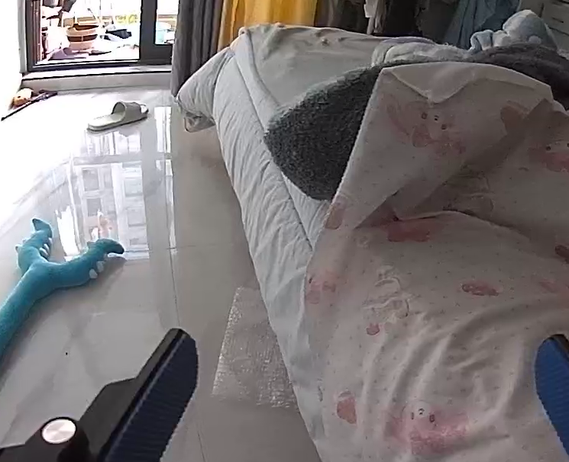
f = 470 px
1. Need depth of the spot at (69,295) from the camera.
Maybe 910 mm.
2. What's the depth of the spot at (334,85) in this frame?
It's roughly 408 mm from the lens.
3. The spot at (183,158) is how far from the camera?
1450 mm, roughly.
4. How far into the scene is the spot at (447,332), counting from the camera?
Roughly 317 mm from the viewpoint.
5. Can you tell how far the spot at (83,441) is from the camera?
Looks like 78 mm.
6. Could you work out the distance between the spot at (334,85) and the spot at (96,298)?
Close to 721 mm.
